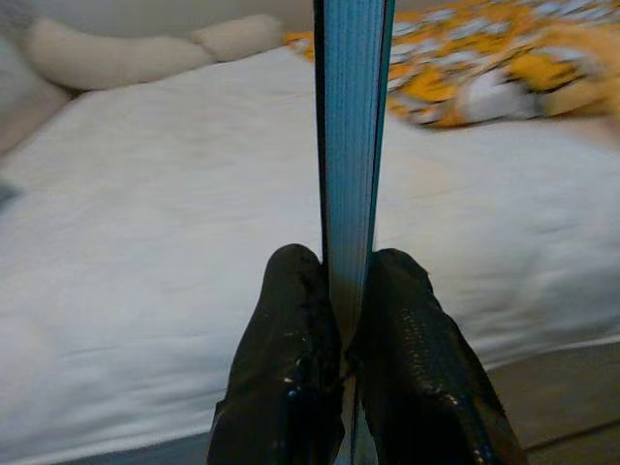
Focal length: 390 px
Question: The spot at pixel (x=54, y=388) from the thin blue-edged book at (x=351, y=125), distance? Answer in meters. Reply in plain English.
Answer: The straight-line distance between the spot at pixel (x=54, y=388) and the thin blue-edged book at (x=351, y=125) is 0.386 meters.

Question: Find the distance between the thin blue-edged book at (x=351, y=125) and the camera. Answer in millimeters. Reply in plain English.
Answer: The depth of the thin blue-edged book at (x=351, y=125) is 65 millimeters.

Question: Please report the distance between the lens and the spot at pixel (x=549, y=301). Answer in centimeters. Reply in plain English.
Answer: From where the picture was taken, the spot at pixel (x=549, y=301) is about 36.5 centimeters away.

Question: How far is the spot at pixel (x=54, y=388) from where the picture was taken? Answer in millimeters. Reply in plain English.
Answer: The depth of the spot at pixel (x=54, y=388) is 337 millimeters.

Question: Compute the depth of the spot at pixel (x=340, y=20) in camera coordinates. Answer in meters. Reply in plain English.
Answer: The camera sees the spot at pixel (x=340, y=20) at a depth of 0.059 meters.

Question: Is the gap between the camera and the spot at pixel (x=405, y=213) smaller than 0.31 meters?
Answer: No.

